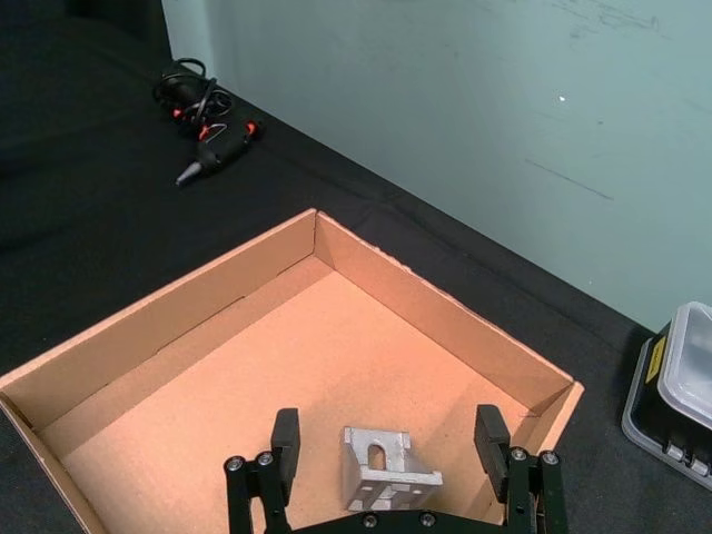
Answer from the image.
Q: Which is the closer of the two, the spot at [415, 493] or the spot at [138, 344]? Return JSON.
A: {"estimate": "spot at [415, 493]"}
